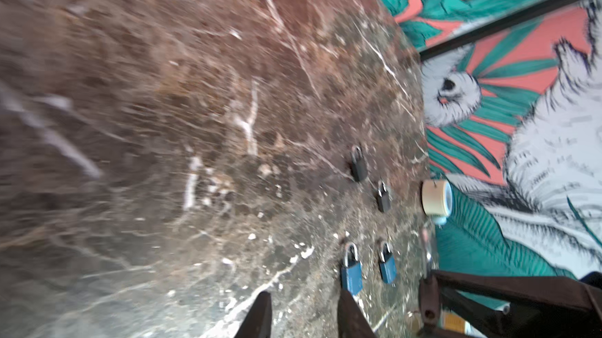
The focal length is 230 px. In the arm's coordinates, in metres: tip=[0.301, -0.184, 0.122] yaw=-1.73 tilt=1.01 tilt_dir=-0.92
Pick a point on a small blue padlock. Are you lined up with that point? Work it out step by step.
Small blue padlock: at (387, 259)
Where the gripper would land, going straight down: (185, 268)
Error right in the picture: about 0.320 m
Error up in the picture: about -0.032 m (as if seen from straight overhead; perspective puts the point's pixel above the landing spot)
Picture right, in the arm's axes = (cos(yaw), sin(yaw)) = (cos(-1.73), sin(-1.73)) = (-0.159, -0.987)
Picture up, in the arm's axes = (-sin(yaw), cos(yaw)) = (0.987, -0.159)
Move = error right * picture right + error up * picture up = 0.320 * (-0.159, -0.987) + (-0.032) * (0.987, -0.159) = (-0.082, -0.311) m
Goal = tip + move = (0.301, -0.184) + (-0.082, -0.311) = (0.219, -0.495) m
Length of the move = sqrt((-0.082)^2 + (-0.311)^2) = 0.322 m
Lined up (within 0.02 m)? 0.322 >= 0.02, so no
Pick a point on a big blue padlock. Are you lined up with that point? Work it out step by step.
Big blue padlock: at (350, 271)
Where the gripper would land, going straight down: (185, 268)
Error right in the picture: about 0.201 m
Error up in the picture: about -0.030 m
Picture right, in the arm's axes = (cos(yaw), sin(yaw)) = (cos(-1.73), sin(-1.73)) = (-0.159, -0.987)
Picture up, in the arm's axes = (-sin(yaw), cos(yaw)) = (0.987, -0.159)
Move = error right * picture right + error up * picture up = 0.201 * (-0.159, -0.987) + (-0.030) * (0.987, -0.159) = (-0.062, -0.194) m
Goal = tip + move = (0.301, -0.184) + (-0.062, -0.194) = (0.239, -0.378) m
Length of the move = sqrt((-0.062)^2 + (-0.194)^2) = 0.204 m
Lined up (within 0.02 m)? 0.204 >= 0.02, so no
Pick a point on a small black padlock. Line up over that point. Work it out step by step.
Small black padlock: at (359, 168)
Where the gripper would land, going straight down: (185, 268)
Error right in the picture: about 0.237 m
Error up in the picture: about 0.101 m
Picture right, in the arm's axes = (cos(yaw), sin(yaw)) = (cos(-1.73), sin(-1.73)) = (-0.159, -0.987)
Picture up, in the arm's axes = (-sin(yaw), cos(yaw)) = (0.987, -0.159)
Move = error right * picture right + error up * picture up = 0.237 * (-0.159, -0.987) + 0.101 * (0.987, -0.159) = (0.062, -0.250) m
Goal = tip + move = (0.301, -0.184) + (0.062, -0.250) = (0.363, -0.434) m
Length of the move = sqrt(0.062^2 + (-0.250)^2) = 0.258 m
Lined up before the move (within 0.02 m)? 0.258 >= 0.02, so no
